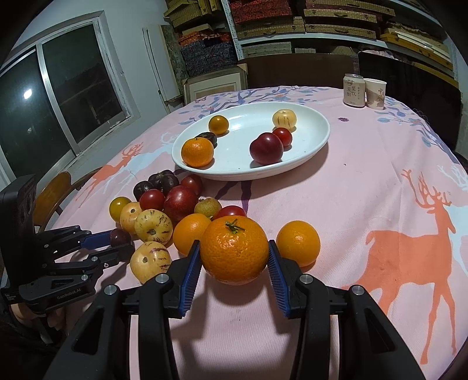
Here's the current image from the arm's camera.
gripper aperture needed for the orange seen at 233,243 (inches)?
around 1.7 inches

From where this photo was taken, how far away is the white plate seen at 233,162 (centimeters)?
around 25.2 centimeters

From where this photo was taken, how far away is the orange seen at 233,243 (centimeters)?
around 10.0 centimeters

